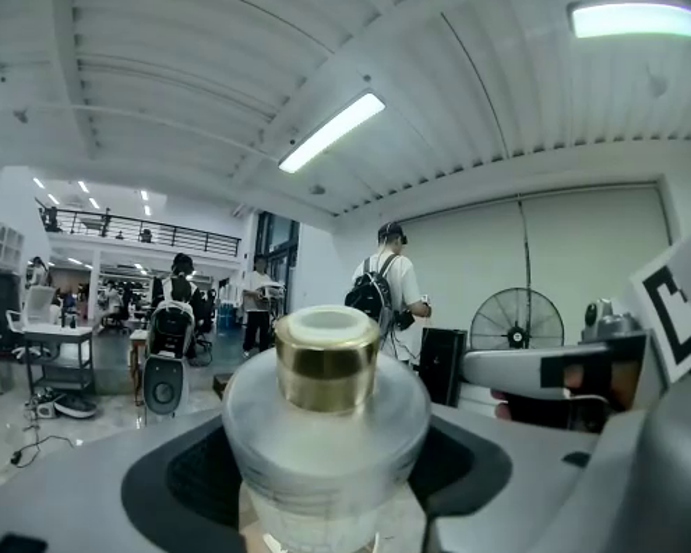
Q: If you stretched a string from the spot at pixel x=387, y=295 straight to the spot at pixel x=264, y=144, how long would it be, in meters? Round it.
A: 1.90 m
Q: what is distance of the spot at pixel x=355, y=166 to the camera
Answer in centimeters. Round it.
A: 244 cm
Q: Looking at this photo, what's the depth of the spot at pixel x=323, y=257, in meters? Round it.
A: 4.03 m
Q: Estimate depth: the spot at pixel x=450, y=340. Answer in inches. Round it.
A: 74 in
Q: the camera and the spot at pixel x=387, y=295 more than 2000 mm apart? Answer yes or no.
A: No
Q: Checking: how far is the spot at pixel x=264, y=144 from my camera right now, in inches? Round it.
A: 75 in
